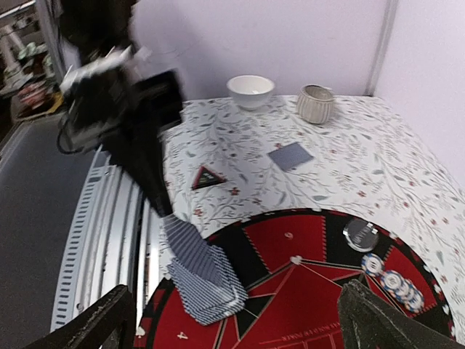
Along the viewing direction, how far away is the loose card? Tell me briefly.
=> About 51.2 cm.
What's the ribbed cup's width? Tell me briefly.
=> About 9.0 cm across.
